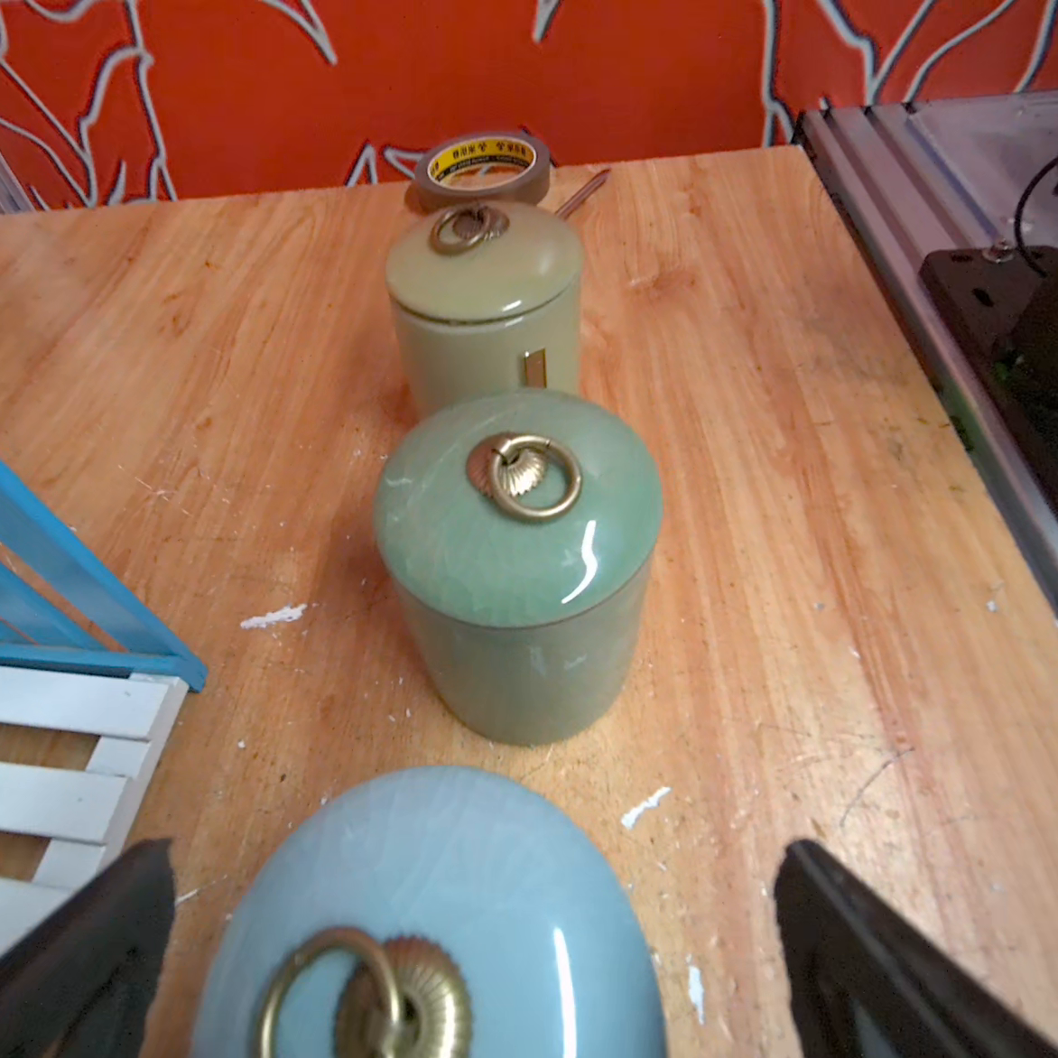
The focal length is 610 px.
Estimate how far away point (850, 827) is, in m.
0.184
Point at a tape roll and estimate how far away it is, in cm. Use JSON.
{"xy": [466, 163], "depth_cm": 48.0}
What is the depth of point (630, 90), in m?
0.488
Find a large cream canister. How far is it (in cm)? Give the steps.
Pixel: (484, 273)
Edge pixels: (394, 318), (578, 290)
Size in the image = sqrt((578 - 394)^2 + (318 - 290)^2) = 186 px
Actual size: about 7.1 cm
Depth = focal length * actual size / size in the image = 610 * 7.1 / 186 = 23.3 cm
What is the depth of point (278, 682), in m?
0.235
